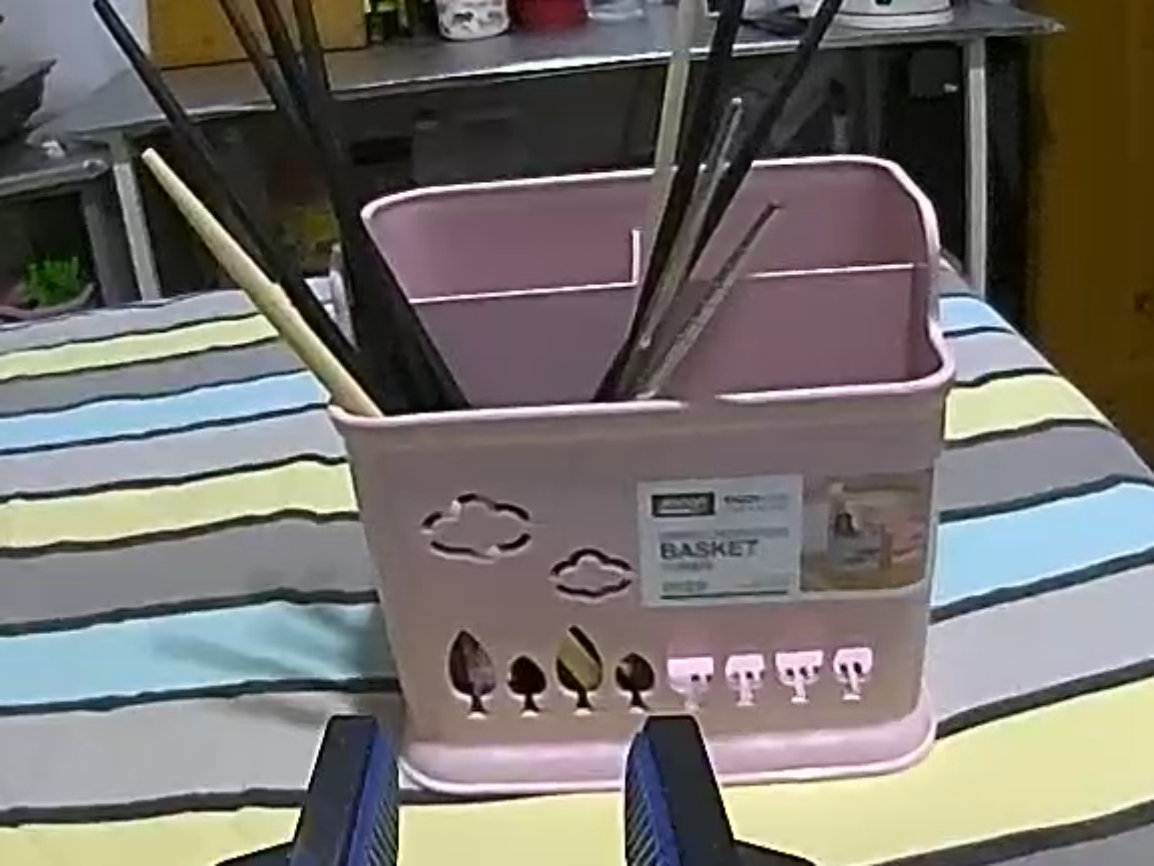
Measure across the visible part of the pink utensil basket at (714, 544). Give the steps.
Physical size ~ 13.7 cm
Edge pixels: (357, 494), (937, 460)
Apparent size = sqrt((937 - 357)**2 + (494 - 460)**2) = 581 px
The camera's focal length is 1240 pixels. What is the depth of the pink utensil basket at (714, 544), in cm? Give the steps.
Depth = focal length * physical size / apparent size = 1240 * 13.7 / 581 = 29.2 cm
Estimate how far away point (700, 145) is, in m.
0.279
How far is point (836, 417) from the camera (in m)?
0.270
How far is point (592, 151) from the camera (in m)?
1.742
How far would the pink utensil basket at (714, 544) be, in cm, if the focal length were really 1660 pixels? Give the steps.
Depth = focal length * physical size / apparent size = 1660 * 13.7 / 581 = 39.1 cm
